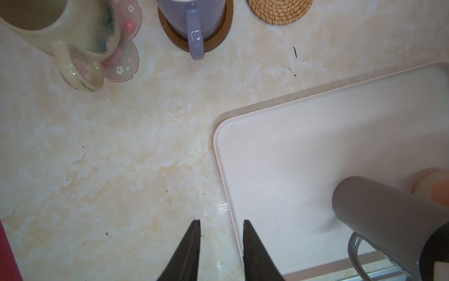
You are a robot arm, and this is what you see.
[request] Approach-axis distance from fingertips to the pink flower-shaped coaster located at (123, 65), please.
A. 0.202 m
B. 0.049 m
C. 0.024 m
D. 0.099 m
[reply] A
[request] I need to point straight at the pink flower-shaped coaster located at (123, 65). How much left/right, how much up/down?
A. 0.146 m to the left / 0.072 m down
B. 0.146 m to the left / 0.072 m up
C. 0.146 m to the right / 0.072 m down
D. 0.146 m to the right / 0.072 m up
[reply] B
